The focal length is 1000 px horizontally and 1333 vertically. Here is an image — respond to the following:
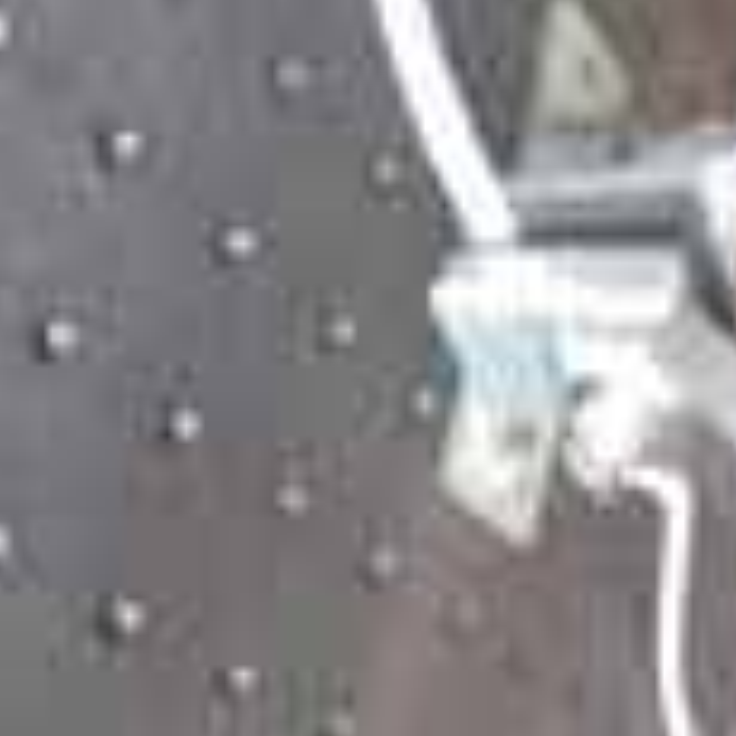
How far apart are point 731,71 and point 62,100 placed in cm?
21.2

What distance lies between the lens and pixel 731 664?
29.3cm

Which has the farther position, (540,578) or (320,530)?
(540,578)

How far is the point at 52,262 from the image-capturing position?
142mm

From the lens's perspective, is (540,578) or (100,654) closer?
(100,654)

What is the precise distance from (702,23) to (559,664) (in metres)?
0.141

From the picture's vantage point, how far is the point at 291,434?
17.3 centimetres

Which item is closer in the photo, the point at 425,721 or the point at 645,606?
the point at 425,721

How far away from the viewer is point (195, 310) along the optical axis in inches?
6.26

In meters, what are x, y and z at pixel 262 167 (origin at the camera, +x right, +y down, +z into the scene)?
(-0.018, -0.025, 0.167)

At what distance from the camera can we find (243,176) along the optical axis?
0.541 feet

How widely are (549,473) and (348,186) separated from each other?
7.6 cm

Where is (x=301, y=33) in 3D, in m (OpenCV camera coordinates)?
(-0.012, -0.044, 0.172)

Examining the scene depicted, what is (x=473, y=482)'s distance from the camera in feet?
0.671

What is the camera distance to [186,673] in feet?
0.525

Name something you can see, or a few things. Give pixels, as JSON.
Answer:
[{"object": "cable", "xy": [406, 14]}]

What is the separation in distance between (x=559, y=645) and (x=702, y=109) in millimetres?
120

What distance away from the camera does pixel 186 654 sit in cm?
16.0
